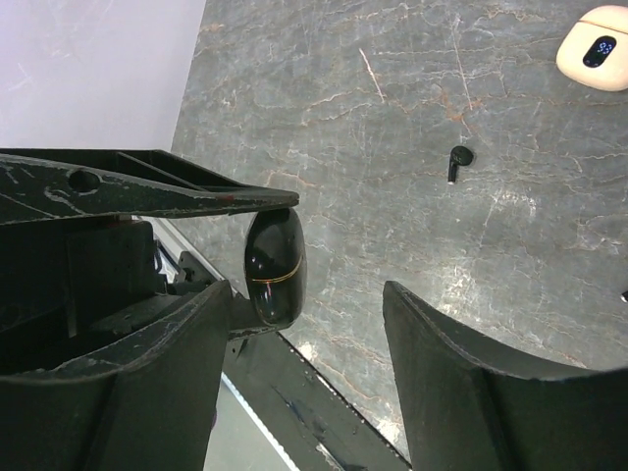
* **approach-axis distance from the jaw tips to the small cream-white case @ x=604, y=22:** 173 millimeters
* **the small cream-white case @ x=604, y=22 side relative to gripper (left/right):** Right
